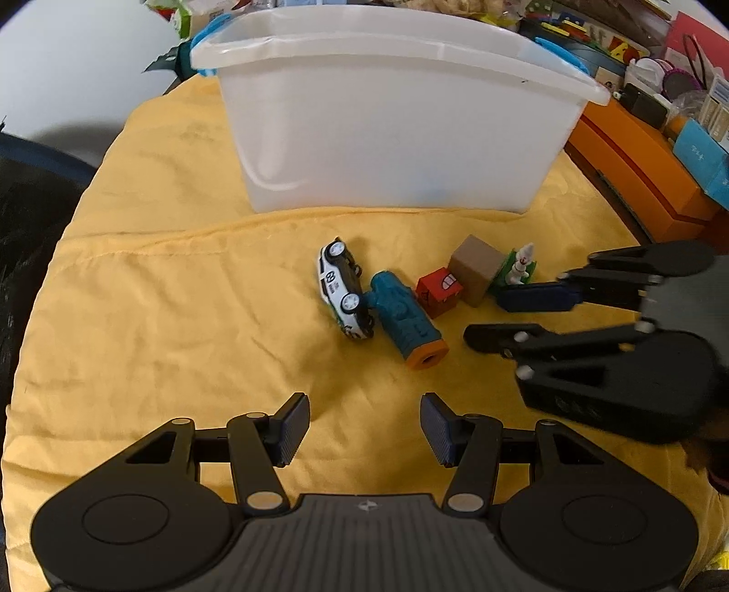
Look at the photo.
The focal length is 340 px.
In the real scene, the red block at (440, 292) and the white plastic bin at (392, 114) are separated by 110 mm, point to point.
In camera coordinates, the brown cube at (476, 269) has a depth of 192 mm.
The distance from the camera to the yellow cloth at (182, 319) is 188 mm.
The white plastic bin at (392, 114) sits 172 mm from the camera.
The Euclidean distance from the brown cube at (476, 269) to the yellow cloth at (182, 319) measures 180 mm.
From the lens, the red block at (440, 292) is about 193 mm away.
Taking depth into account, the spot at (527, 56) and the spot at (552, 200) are 145 mm apart.
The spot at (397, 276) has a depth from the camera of 218 mm.
